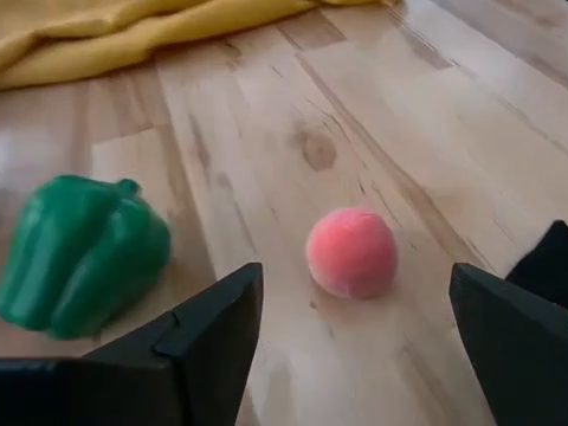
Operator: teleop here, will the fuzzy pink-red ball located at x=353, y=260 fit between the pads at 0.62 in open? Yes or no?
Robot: No.
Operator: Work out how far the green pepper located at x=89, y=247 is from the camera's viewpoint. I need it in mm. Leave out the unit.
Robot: 120
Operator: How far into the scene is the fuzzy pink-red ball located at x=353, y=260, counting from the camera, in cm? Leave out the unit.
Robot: 13.0
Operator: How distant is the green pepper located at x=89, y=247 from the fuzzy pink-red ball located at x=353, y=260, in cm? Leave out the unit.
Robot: 8.4
